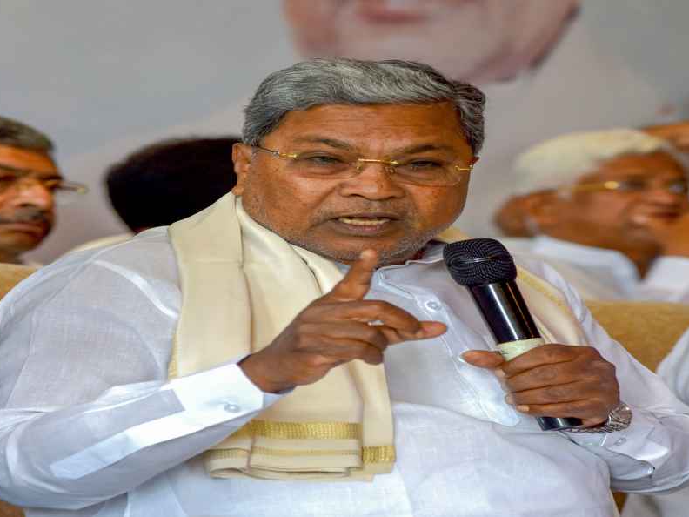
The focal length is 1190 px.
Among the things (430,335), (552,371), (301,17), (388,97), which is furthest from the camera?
(301,17)

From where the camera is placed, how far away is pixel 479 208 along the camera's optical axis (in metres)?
5.52

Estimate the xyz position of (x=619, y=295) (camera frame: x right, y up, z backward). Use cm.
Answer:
(129, -17, -555)

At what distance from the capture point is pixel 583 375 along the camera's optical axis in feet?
7.66

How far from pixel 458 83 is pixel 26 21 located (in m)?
2.55

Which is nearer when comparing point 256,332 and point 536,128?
point 256,332

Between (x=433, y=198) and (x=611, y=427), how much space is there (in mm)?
661

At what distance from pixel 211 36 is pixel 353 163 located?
2664 millimetres

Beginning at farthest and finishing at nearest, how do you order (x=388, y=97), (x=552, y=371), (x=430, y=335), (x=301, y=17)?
(x=301, y=17) > (x=388, y=97) > (x=552, y=371) > (x=430, y=335)

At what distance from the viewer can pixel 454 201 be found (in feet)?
9.21

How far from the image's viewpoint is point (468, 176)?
287 centimetres

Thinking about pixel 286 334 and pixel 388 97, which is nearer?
pixel 286 334

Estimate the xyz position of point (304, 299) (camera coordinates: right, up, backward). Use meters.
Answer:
(-0.08, -0.09, -2.53)

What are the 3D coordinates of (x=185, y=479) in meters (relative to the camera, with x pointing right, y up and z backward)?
(-0.31, -0.43, -2.30)

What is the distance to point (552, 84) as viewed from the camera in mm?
5771

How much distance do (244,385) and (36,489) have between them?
45cm

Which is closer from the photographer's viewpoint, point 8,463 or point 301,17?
point 8,463

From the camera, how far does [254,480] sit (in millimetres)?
2284

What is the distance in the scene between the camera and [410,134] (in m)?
2.69

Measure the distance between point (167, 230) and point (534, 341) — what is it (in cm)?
96

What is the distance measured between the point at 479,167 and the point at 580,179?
1.81ft

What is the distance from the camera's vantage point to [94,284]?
2421 millimetres

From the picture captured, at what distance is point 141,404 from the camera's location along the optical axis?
2.07 m
